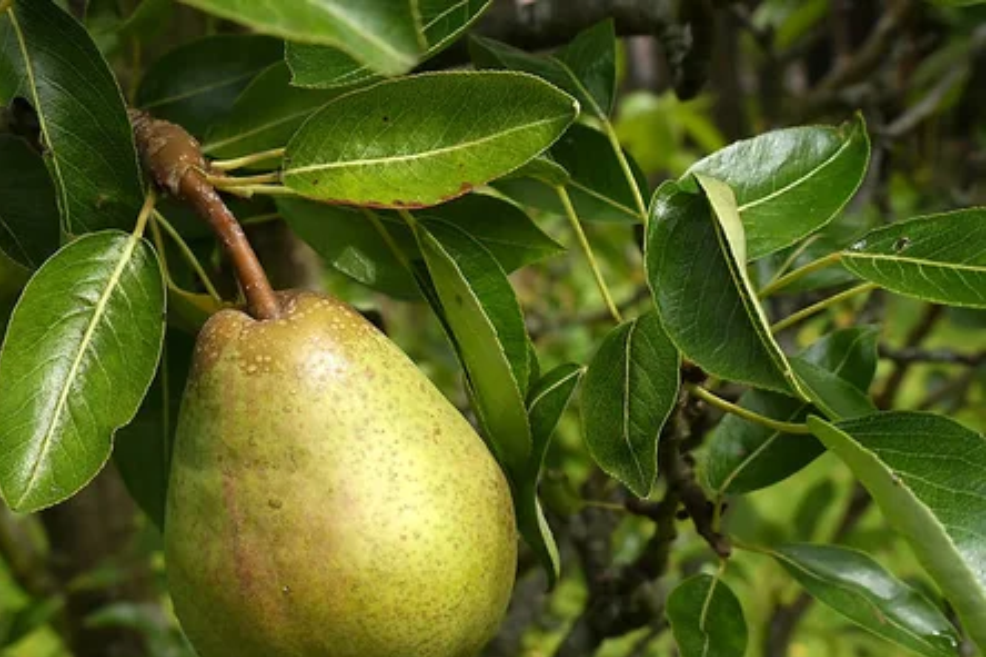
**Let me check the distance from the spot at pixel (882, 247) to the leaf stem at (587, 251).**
about 6.2 centimetres

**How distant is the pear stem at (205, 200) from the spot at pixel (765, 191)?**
about 11.7 centimetres

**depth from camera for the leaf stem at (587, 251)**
about 41.6 centimetres

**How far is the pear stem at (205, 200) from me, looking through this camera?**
about 38.2 centimetres

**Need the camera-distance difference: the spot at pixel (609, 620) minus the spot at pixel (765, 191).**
about 11.2 centimetres

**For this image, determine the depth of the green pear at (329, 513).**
about 38.0 centimetres

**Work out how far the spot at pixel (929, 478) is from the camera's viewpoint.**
about 37.3 centimetres

